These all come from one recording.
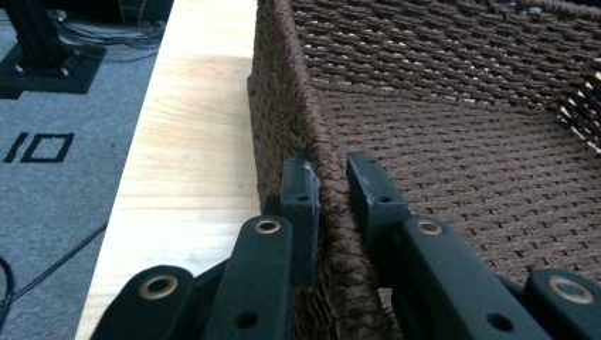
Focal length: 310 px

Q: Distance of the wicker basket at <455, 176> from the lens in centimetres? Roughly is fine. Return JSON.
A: {"answer_cm": 27}
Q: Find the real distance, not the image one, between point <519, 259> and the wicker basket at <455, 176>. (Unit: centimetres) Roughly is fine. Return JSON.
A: {"answer_cm": 8}
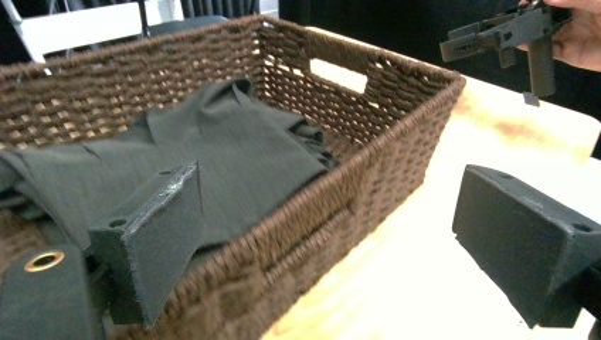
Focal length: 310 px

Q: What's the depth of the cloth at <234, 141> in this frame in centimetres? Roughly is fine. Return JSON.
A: {"answer_cm": 30}
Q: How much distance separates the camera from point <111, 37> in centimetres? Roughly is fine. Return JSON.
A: {"answer_cm": 166}
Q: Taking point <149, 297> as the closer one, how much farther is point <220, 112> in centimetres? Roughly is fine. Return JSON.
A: {"answer_cm": 24}
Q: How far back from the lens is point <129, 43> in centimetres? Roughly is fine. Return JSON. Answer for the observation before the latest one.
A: {"answer_cm": 130}
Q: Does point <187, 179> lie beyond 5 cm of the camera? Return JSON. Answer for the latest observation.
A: {"answer": true}
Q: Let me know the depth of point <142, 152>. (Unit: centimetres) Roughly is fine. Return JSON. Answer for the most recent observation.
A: {"answer_cm": 27}
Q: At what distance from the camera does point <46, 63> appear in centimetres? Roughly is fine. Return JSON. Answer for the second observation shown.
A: {"answer_cm": 26}
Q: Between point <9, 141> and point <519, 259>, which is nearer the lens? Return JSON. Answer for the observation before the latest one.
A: {"answer": "point <519, 259>"}
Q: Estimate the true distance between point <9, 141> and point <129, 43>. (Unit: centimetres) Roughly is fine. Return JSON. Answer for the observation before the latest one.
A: {"answer_cm": 61}
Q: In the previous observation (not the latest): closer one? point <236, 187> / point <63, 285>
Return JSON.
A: {"answer": "point <236, 187>"}
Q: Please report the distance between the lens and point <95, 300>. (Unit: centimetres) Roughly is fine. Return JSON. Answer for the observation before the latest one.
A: {"answer_cm": 16}
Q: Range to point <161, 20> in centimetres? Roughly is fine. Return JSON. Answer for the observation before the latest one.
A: {"answer_cm": 139}
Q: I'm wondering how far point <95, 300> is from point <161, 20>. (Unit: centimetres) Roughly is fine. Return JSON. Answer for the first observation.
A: {"answer_cm": 153}
